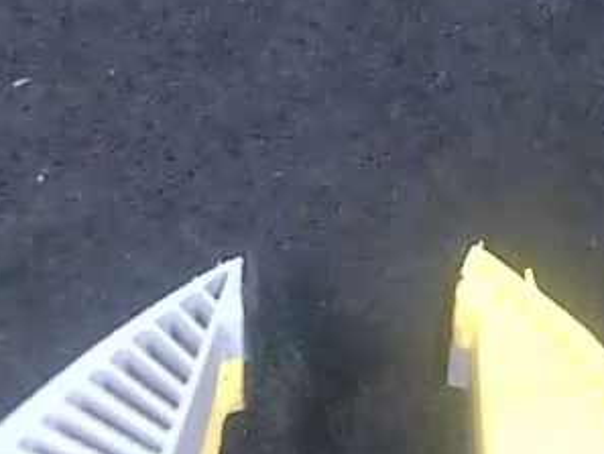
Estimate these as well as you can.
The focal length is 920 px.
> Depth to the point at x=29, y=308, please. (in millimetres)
Roughly 145 millimetres from the viewpoint.
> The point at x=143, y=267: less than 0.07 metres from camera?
nope
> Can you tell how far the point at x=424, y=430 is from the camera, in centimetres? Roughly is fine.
Approximately 16 centimetres.
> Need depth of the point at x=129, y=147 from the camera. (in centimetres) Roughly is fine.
About 15 centimetres.
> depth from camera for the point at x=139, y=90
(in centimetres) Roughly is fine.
It's roughly 15 centimetres from the lens.
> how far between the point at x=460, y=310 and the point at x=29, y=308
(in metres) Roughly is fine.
That's roughly 0.07 metres.
